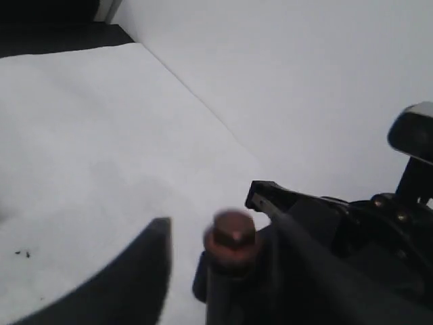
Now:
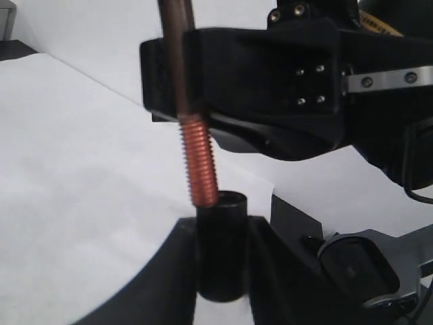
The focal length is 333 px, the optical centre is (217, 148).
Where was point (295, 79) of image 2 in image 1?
moved
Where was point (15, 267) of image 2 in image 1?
[80, 268]
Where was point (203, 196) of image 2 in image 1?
moved
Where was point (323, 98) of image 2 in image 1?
moved
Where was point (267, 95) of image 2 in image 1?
moved
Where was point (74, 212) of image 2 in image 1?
[140, 221]
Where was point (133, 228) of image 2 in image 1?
[190, 250]
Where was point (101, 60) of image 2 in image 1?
[192, 63]
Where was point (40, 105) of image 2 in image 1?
[127, 100]
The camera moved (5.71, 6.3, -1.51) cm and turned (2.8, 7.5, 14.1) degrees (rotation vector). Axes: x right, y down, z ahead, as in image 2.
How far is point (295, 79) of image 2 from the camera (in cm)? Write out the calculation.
Same point in image 1: it moved, so can't triangulate
Depth by eye ≈ 15.0 cm
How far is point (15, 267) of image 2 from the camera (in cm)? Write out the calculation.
Same point in image 1: (80, 268)
Lens distortion: small
Corrected for the turn = (80, 268) rotated by (-2.8, -7.5, -14.1) degrees = (62, 333)
Shift in y = 333 − 267 = 66 px
Pixels from centre = 333 − 148 = 185 px
Depth = (focal length × move down − pixels from centre × move ahead) ÷ shift = (333 × 6.3 − 185 × (-1.51)) ÷ 66 = (2097.9 − (-279.35)) ÷ 66 = 2377.25 ÷ 66 = 36.0 cm
